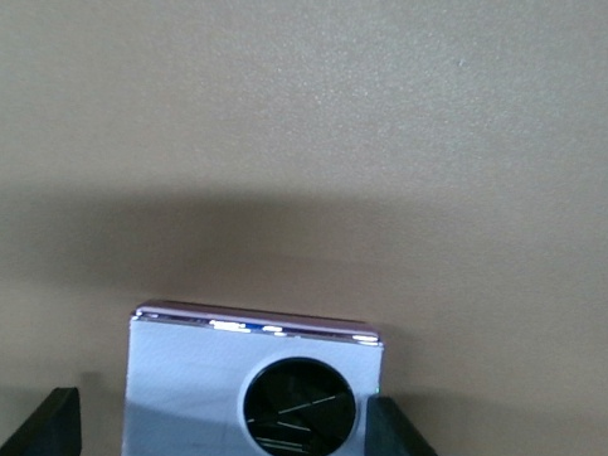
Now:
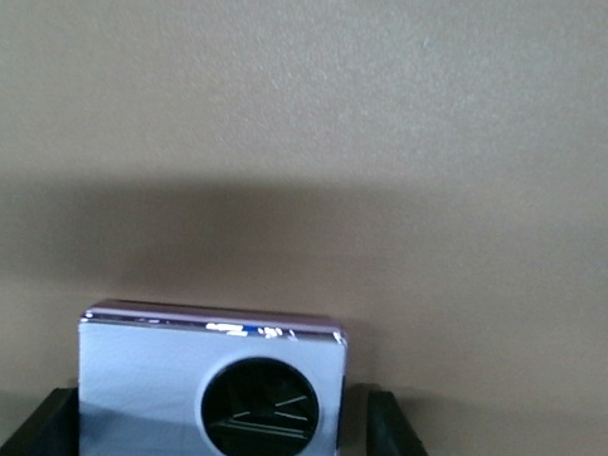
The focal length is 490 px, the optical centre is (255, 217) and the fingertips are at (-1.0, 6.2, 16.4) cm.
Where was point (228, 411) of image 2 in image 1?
[269, 409]
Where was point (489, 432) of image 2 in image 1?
[518, 433]
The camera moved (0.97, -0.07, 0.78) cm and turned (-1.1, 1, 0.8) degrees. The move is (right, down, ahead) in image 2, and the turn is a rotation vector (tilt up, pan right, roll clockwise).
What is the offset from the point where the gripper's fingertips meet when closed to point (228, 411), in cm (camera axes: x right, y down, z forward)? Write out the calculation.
Same point in image 1: (269, 409)
Lens distortion: small
With the camera's turn undone = (269, 409) rotated by (1.1, -1, -0.8) degrees = (263, 398)
Parallax in x = 263 - 228 = 35 px
Pixels from centre = 263 - 255 = 8 px
Depth = (focal length × move right - pixels from centre × move ahead) / parallax = (490 × 0.97 - 8 × 0.78) / 35 = (475.3 - 6.24) / 35 = 469.06 / 35 = 13.4 cm
Right of the camera = (x - centre x) × depth / focal length = (228 - 255) × 13.4 / 490 = -0.7 cm
Down from the camera = (y - centre y) × depth / focal length = (411 - 217) × 13.4 / 490 = 5.3 cm
From the fingertips = (right, down, depth) - fingertips = (-0.7, 5.3, 13.4) - (-1.0, 6.2, 16.4) = (0.3, -0.9, -3.0) cm
Is that point where the fingertips would close? maybe
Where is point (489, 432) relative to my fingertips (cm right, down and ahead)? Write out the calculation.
Same point in image 1: (518, 433)
Lens distortion: small
With the camera's turn undone = (518, 433) rotated by (1.1, -1, -0.8) degrees = (508, 416)
Parallax in x = 508 - 489 = 19 px
Pixels from centre = 508 - 255 = 253 px
Depth = (focal length × move right - pixels from centre × move ahead) / parallax = (490 × 0.97 - 253 × 0.78) / 19 = (475.3 - 197.34) / 19 = 277.96 / 19 = 14.6 cm
Right of the camera = (x - centre x) × depth / focal length = (489 - 255) × 14.6 / 490 = 7.0 cm
Down from the camera = (y - centre y) × depth / focal length = (432 - 217) × 14.6 / 490 = 6.4 cm
From the fingertips = (right, down, depth) - fingertips = (7.0, 6.4, 14.6) - (-1.0, 6.2, 16.4) = (8.0, 0.2, -1.8) cm
Is that point where the fingertips would close? no
